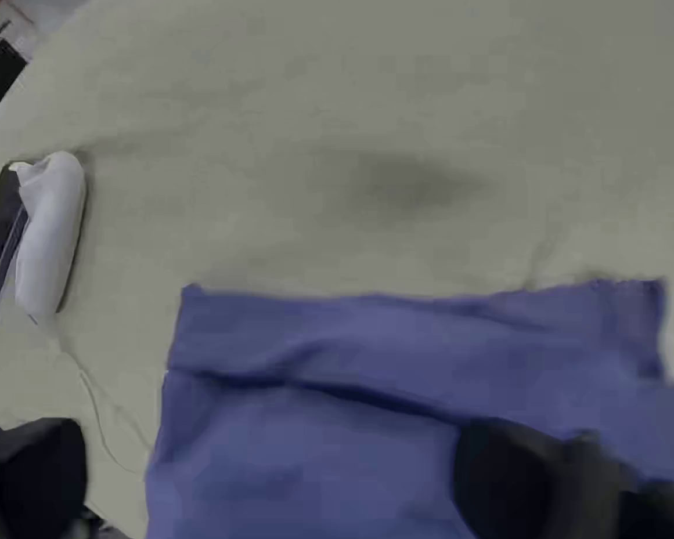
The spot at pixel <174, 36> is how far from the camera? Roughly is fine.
about 27 cm
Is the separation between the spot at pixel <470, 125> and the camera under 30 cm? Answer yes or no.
yes
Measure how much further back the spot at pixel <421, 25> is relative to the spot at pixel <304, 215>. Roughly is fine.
about 5 cm
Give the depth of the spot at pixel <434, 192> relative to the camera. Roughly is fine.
about 19 cm
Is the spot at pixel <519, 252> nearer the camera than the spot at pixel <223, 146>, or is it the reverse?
the spot at pixel <519, 252>
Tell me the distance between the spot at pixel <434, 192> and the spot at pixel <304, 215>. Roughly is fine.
about 8 cm
